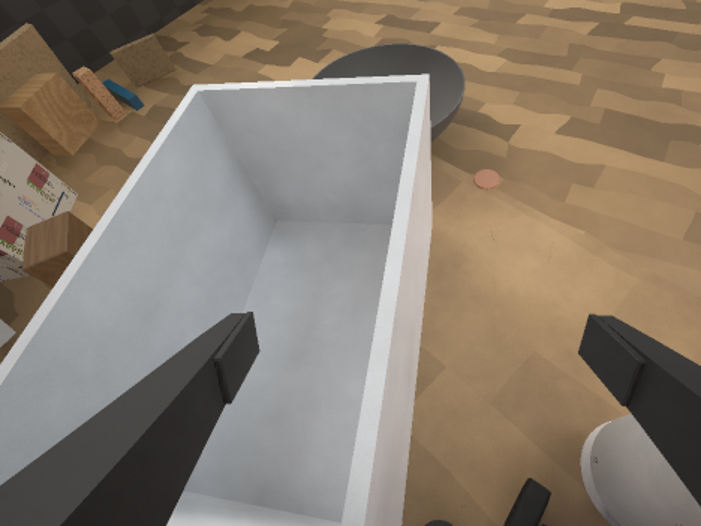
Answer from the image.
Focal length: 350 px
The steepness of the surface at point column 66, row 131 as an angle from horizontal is 90 deg.
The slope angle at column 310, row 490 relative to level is 0 deg.
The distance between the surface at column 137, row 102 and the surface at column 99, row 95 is 3.8cm.
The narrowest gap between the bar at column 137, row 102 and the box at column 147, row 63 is 1.7cm.
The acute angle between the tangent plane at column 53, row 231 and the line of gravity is 90 deg.
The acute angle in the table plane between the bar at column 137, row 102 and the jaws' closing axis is 38 deg.
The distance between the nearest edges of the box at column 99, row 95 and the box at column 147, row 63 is 4.8cm.
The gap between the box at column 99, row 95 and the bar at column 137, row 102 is 1.0cm.
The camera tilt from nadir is 35 deg.
